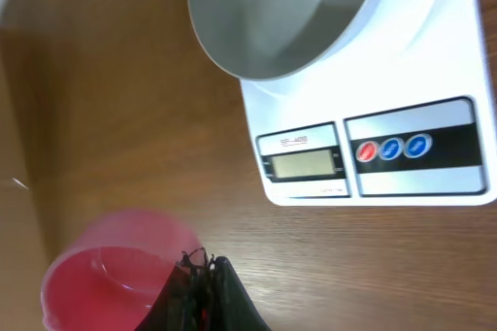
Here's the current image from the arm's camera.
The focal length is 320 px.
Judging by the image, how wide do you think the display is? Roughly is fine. 2 centimeters
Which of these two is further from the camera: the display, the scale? The display
